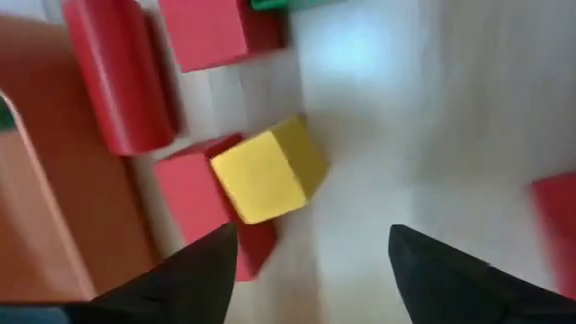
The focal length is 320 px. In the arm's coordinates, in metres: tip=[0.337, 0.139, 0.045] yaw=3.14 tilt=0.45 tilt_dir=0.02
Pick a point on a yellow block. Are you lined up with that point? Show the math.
Yellow block: at (264, 175)
Going straight down, the gripper lands at: (349, 197)
Gap right in the picture ≈ -0.023 m
Gap up in the picture ≈ 0.018 m
Picture right, in the arm's axes = (cos(yaw), sin(yaw)) = (cos(3.14), sin(3.14)) = (-1.000, 0.002)
Picture up, in the arm's axes = (-sin(yaw), cos(yaw)) = (-0.002, -1.000)
Move = gap right × picture right + gap up × picture up = -0.023 × (-1.000, 0.002) + 0.018 × (-0.002, -1.000) = (0.023, -0.018) m
Goal = tip + move = (0.337, 0.139) + (0.023, -0.018) = (0.360, 0.121) m
Length of the move = √(0.023² + (-0.018)²) = 0.029 m
Lined up (within 0.02 m)? 0.029 ≥ 0.02, so no
